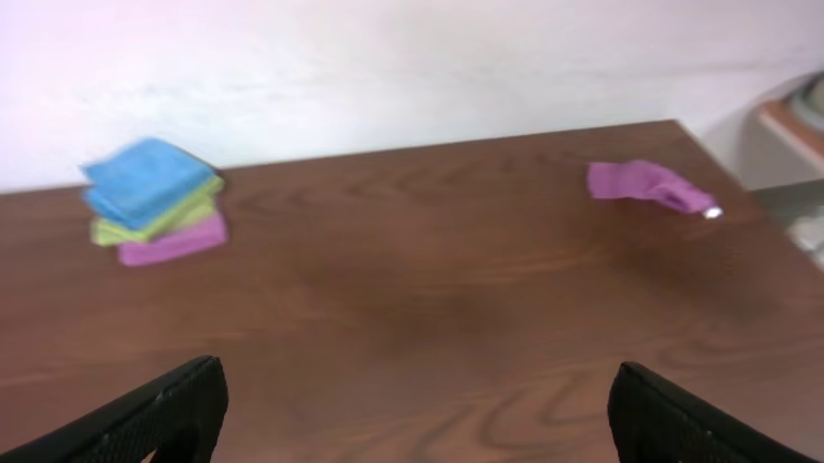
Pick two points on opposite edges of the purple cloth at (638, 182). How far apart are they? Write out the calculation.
Real size ~ 25.1 cm
Edges: (587, 174), (705, 193)
Apparent size = sqrt((705 - 587)**2 + (193 - 174)**2) = 120 px
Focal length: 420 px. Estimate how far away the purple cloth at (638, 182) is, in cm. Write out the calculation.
Depth = focal length * real size / apparent size = 420 * 25.1 / 120 = 87.8 cm
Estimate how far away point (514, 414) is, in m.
0.59
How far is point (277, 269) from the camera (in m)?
0.69
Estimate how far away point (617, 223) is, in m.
0.84
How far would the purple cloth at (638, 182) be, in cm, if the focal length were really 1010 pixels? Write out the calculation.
Depth = focal length * real size / apparent size = 1010 * 25.1 / 120 = 211.3 cm
